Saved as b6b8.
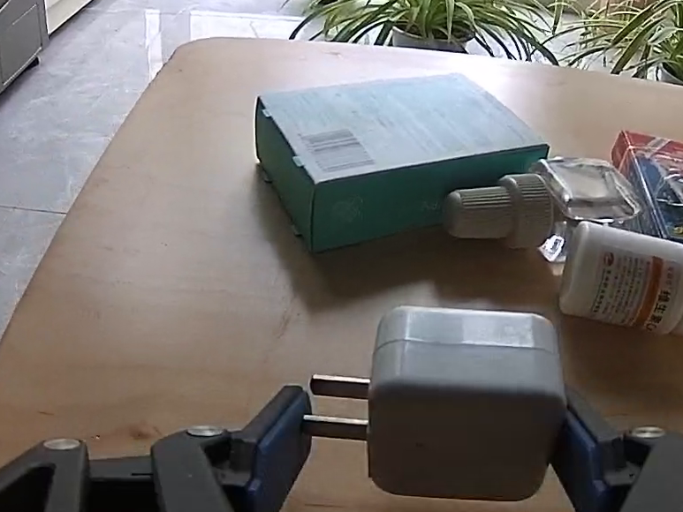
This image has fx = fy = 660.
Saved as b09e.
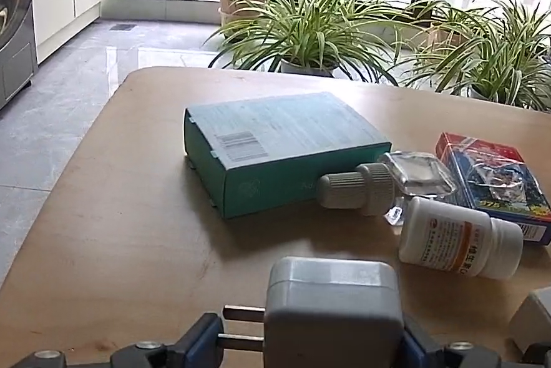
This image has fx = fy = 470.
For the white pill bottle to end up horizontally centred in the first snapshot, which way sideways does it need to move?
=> Left.
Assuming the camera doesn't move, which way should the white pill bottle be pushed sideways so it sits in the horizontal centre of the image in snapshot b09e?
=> Left.
